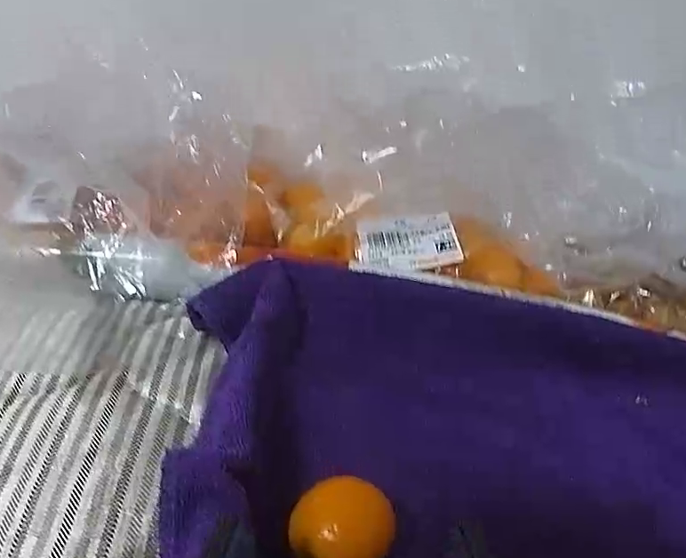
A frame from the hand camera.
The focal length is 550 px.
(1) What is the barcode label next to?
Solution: The barcode label is next to orange fruits in clear plastic packaging.
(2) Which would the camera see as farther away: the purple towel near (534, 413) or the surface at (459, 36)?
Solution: The surface at (459, 36)
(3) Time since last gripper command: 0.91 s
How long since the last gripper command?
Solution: 0.91 s
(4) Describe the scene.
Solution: A purple cloth is spread across the foreground, with a single round orange fruit at the bottom of the view. Behind it, more orange fruits sit in shiny clear plastic with a white barcode label. A striped grey and white fabric is on the left, and the background is pale.
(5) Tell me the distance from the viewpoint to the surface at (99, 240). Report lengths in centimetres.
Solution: Approx. 25.2 cm
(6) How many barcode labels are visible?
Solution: There is one barcode label visible.
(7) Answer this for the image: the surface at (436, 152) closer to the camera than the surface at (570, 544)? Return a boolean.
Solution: False
